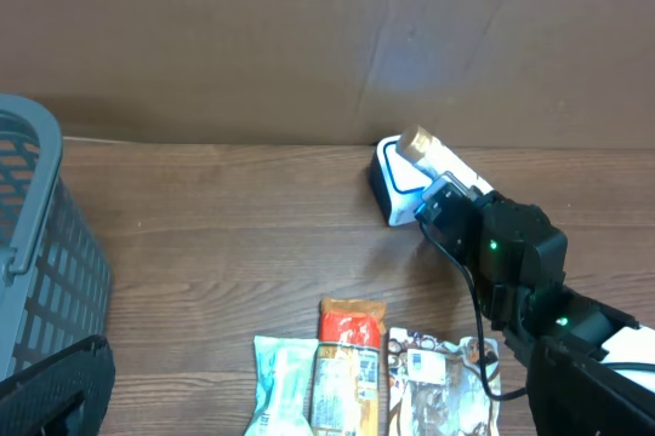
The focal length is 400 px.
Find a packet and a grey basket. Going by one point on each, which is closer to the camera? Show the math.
Packet: at (442, 405), depth ≈ 50.4 cm
Grey basket: at (18, 277), depth ≈ 29.9 cm
Comparison: 29.9 < 50.4
Answer: grey basket
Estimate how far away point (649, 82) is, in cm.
62.7
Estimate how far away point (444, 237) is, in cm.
47.8
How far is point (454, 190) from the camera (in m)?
0.461
